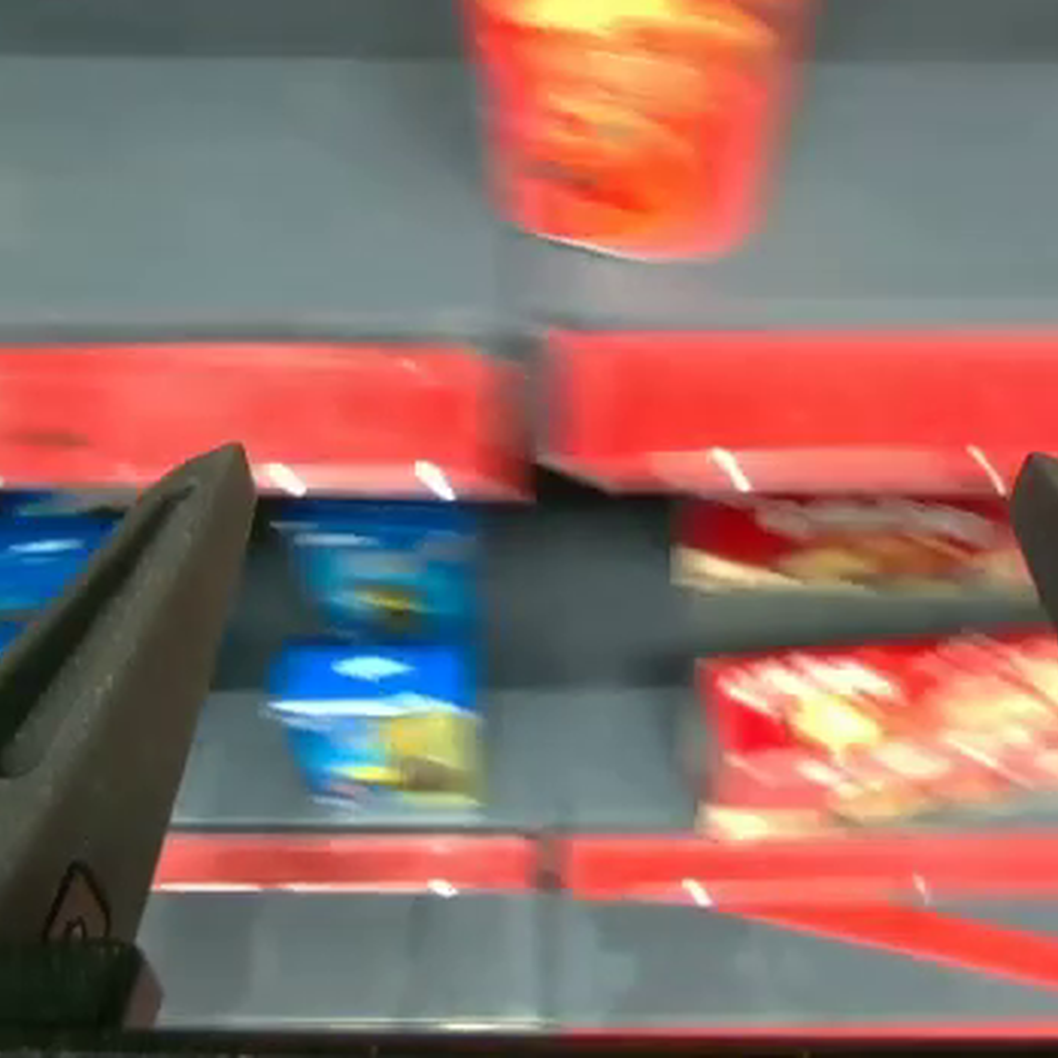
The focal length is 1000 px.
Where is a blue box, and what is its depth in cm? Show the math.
Position in the image: (374, 704)
Endpoints: (286, 724), (477, 724)
Size in pixels = 477 − 286 = 191 px
Physical size ≈ 9.6 cm
Distance = focal length × physical size ÷ size in pixels = 1000 × 9.6 ÷ 191 = 50.3 cm
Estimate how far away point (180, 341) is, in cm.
28.8
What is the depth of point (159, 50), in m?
0.369
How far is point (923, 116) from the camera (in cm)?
35.2
